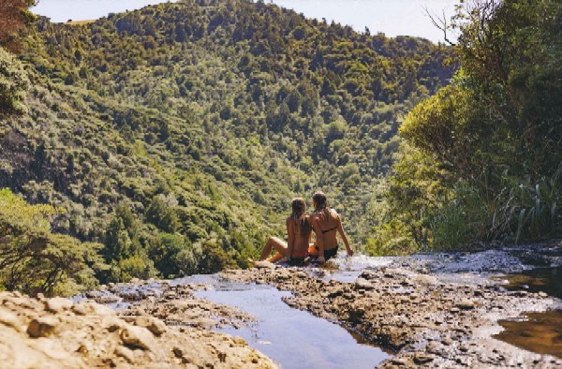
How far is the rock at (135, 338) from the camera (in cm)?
346.5
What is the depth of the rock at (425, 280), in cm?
706.2
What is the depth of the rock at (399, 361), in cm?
410.5
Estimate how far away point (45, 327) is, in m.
3.244
